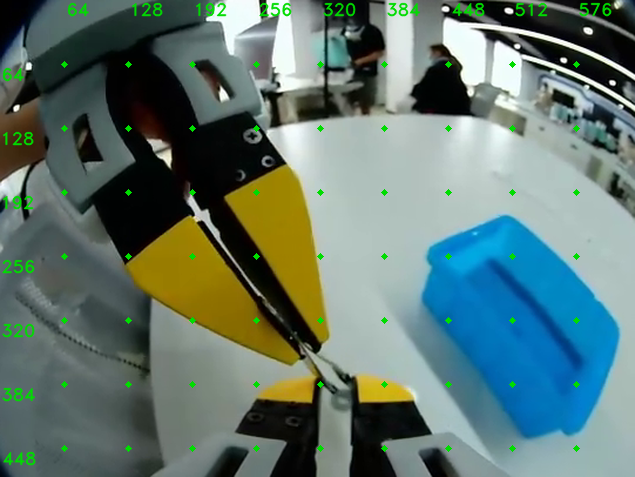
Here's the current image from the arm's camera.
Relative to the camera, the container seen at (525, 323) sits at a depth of 154 millimetres.
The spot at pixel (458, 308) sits 147 millimetres from the camera.
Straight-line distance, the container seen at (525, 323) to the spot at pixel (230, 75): 266 millimetres.
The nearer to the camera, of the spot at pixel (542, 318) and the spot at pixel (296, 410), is the spot at pixel (296, 410).
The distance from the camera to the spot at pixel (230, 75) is 69 millimetres.
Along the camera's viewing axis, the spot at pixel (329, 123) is 644 millimetres out.
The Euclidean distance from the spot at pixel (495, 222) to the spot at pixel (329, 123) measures 564 millimetres.
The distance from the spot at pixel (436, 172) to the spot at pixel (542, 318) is 304 millimetres.
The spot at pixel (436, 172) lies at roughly 387 millimetres from the camera.
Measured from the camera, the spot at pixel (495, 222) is 188 millimetres away.
